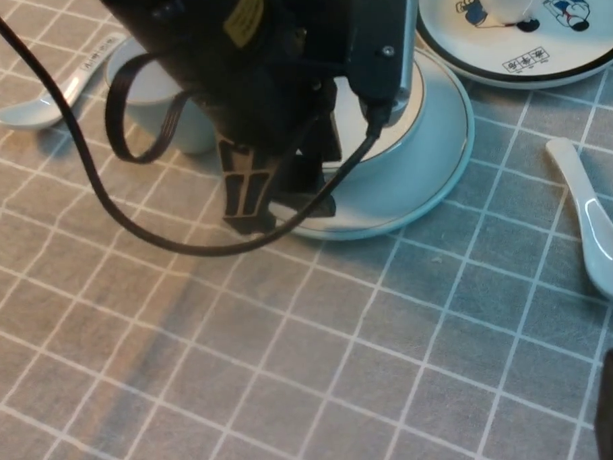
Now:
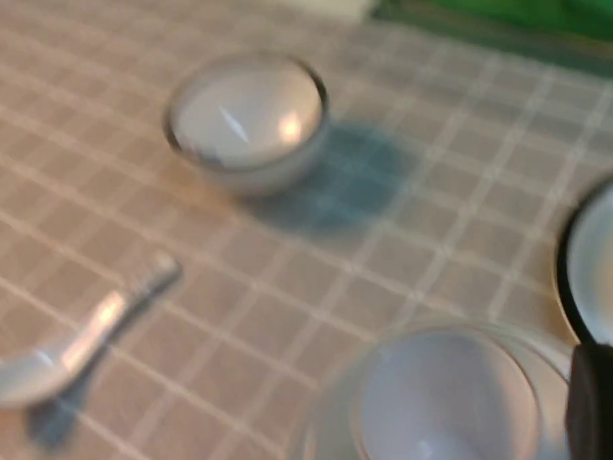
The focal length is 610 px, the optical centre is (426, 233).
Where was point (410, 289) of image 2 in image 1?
hidden
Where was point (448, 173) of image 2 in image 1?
out of view
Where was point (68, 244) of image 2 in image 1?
[36, 39]
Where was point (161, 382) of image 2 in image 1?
hidden
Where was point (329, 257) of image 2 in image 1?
hidden
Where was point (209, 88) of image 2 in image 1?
out of view
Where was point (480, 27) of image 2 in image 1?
out of view
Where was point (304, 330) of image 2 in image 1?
hidden
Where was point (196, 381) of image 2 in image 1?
hidden
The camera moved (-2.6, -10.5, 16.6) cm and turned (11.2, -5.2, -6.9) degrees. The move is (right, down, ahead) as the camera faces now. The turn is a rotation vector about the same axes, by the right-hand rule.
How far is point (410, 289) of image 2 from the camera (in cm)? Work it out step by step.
In image 1: hidden, so can't triangulate
Estimated depth: about 38.3 cm
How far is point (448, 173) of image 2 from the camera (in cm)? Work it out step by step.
In image 1: out of view, so can't triangulate
Estimated depth: about 44.4 cm
